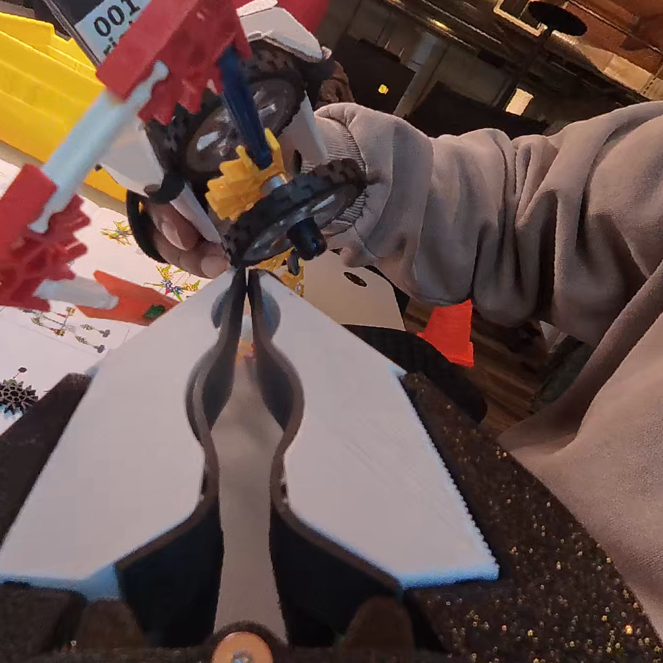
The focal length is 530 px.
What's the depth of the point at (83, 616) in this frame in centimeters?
5.7 centimeters
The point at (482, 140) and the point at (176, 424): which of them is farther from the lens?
The point at (482, 140)
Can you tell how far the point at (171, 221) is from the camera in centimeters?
19.5 centimeters
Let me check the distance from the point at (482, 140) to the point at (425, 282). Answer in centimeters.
10.8 centimeters
